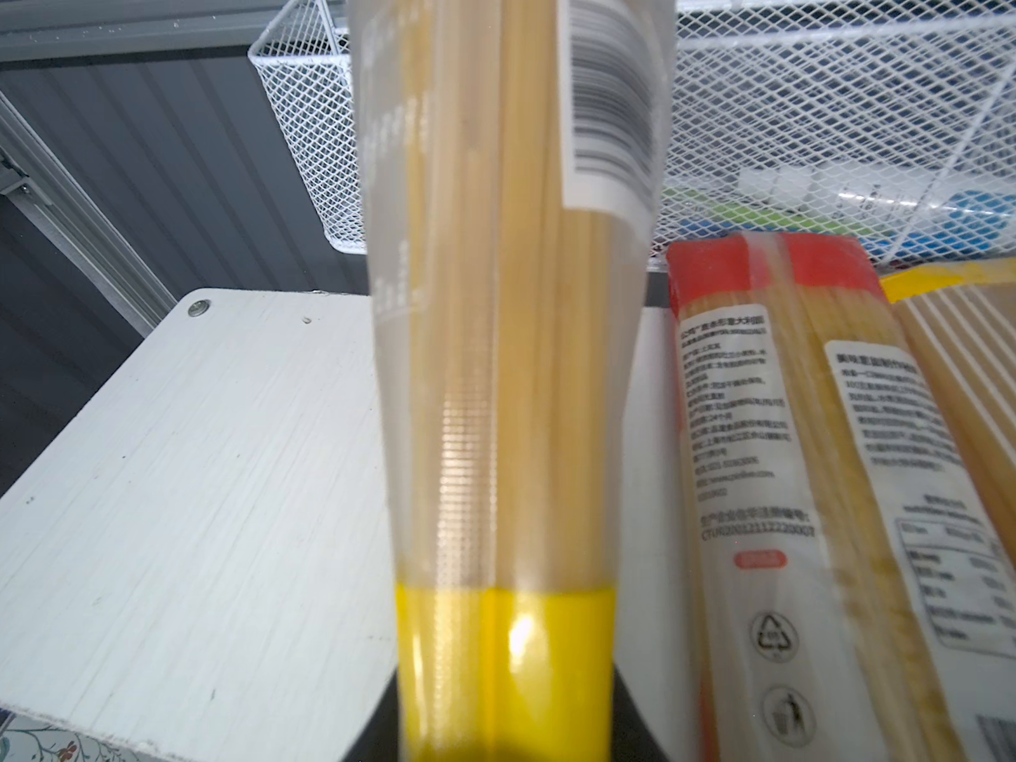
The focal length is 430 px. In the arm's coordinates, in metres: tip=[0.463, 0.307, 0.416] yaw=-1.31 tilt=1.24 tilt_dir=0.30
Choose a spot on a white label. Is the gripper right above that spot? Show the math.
White label: pixel (1015, 718)
Spot straight below the gripper: (524, 672)
Offset right in the image ≈ 0.108 m
Offset up in the image ≈ -0.017 m
Image right, in the arm's axes = (cos(yaw), sin(yaw)) = (cos(-1.31), sin(-1.31)) = (0.258, -0.966)
Image up, in the arm's axes = (-sin(yaw), cos(yaw)) = (0.966, 0.258)
Move = offset right × image right + offset up × image up = 0.108 × (0.258, -0.966) + (-0.017) × (0.966, 0.258) = (0.011, -0.109) m
Target = tip + move = (0.463, 0.307) + (0.011, -0.109) = (0.474, 0.198) m
Length of the move = √(0.011² + (-0.109)²) = 0.110 m
Lined up (within 0.02 m)? 0.110 ≥ 0.02, so no
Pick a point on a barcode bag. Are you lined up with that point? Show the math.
Barcode bag: pixel (870, 646)
Spot straight below the gripper: (524, 672)
Offset right in the image ≈ 0.086 m
Offset up in the image ≈ -0.003 m
Image right, in the arm's axes = (cos(yaw), sin(yaw)) = (cos(-1.31), sin(-1.31)) = (0.258, -0.966)
Image up, in the arm's axes = (-sin(yaw), cos(yaw)) = (0.966, 0.258)
Move = offset right × image right + offset up × image up = 0.086 × (0.258, -0.966) + (-0.003) × (0.966, 0.258) = (0.019, -0.084) m
Target = tip + move = (0.463, 0.307) + (0.019, -0.084) = (0.482, 0.223) m
Length of the move = √(0.019² + (-0.084)²) = 0.086 m
Lined up (within 0.02 m)? 0.086 ≥ 0.02, so no
